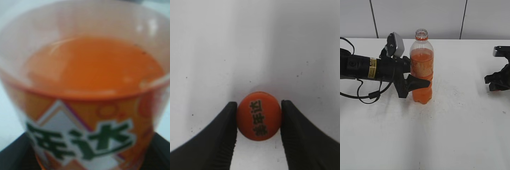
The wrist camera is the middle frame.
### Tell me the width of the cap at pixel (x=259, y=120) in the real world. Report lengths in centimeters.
It's about 2.7 cm across.

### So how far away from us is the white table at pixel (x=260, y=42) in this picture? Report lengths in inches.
4.9 in.

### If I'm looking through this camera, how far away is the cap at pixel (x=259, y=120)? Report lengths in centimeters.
Depth: 10.1 cm.

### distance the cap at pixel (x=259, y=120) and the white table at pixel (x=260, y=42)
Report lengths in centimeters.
5.5 cm or so.

